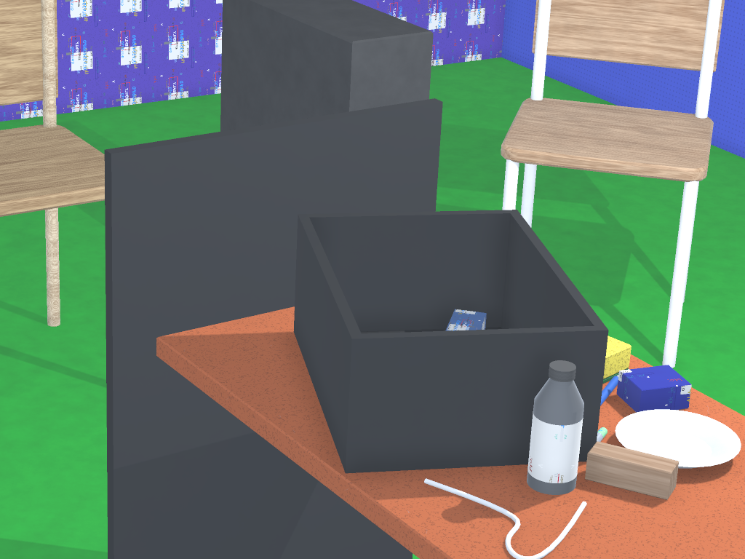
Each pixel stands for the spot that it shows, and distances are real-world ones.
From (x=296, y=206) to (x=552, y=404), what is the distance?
2.313 ft

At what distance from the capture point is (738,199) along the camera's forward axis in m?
4.969

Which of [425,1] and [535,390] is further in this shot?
[425,1]

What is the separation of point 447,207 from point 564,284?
8.615 ft

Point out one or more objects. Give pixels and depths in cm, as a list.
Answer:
- plate [679, 437]: 217.2 cm
- block [631, 470]: 203.8 cm

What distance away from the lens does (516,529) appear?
1947 mm

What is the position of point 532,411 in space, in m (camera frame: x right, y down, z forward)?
(0.185, 0.153, 2.069)

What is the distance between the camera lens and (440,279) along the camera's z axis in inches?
94.99

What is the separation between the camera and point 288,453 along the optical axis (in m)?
2.140

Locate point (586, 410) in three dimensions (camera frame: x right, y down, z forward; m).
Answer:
(0.250, 0.153, 2.082)

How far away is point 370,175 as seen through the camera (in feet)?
8.652

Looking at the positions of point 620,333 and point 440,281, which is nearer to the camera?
point 440,281

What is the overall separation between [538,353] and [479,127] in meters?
3.473

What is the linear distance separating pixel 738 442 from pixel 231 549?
0.912m

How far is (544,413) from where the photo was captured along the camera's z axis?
1999 mm

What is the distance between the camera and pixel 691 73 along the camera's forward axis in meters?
5.446

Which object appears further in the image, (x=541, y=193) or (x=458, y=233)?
(x=541, y=193)

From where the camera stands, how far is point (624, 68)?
570.4 centimetres
